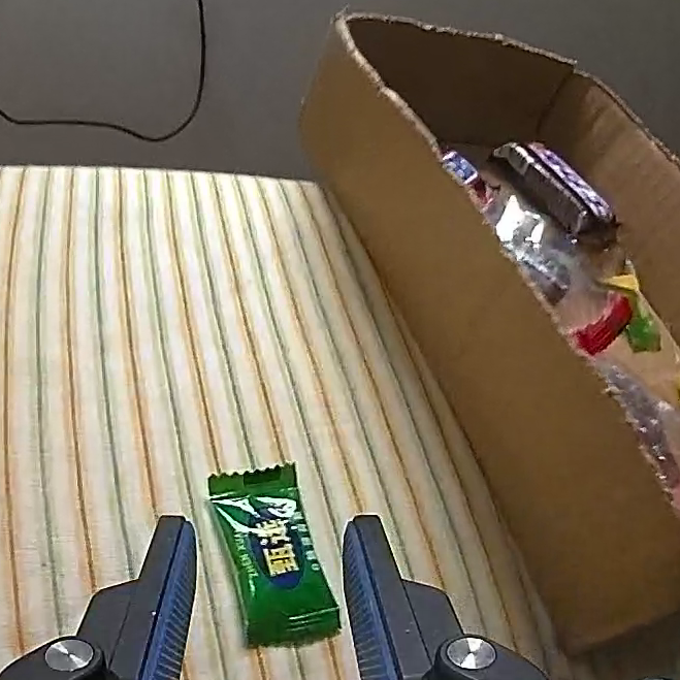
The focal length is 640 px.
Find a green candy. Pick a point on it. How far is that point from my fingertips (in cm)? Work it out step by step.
Where the fingertips would meet: at (267, 535), depth ~ 13.1 cm
Green candy: at (276, 559), depth ~ 15.6 cm
Ahead = object depth - fingertip depth = 15.6 - 13.1 = 2.5 cm
Right of the fingertips ~ 0.2 cm
Down from the fingertips ~ 1.3 cm
Distance = sqrt(ahead**2 + right**2 + down**2) = sqrt(2.5**2 + 0.2**2 + 1.3**2) = 2.8 cm
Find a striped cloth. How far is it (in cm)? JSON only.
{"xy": [74, 324], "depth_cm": 18.4}
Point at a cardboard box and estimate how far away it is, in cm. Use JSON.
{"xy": [416, 263], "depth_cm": 20.8}
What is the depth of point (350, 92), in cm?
22.2
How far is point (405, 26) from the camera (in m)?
0.253
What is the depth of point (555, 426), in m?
0.160
